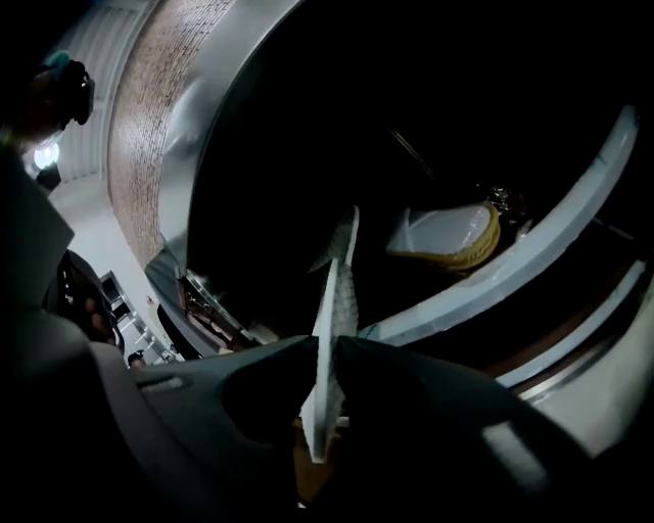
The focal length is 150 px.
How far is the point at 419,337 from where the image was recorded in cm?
13.3

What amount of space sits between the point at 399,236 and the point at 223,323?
42.6 centimetres

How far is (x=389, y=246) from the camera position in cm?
25.8

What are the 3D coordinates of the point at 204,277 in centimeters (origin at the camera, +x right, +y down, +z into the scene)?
(-18.2, 2.3, 18.9)

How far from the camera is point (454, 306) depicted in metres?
0.113

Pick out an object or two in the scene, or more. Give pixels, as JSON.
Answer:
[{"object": "cart shelf", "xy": [532, 262]}, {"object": "slipper", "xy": [334, 306]}]

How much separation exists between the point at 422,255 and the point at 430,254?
1.4cm

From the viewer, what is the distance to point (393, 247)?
0.802ft

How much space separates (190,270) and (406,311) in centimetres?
28.5

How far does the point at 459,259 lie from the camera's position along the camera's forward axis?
0.415 feet

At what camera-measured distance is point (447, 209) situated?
0.547 ft

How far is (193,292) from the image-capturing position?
243mm

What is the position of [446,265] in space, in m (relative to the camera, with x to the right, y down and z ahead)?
(0.130, 0.004, 0.147)

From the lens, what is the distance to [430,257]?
0.165m
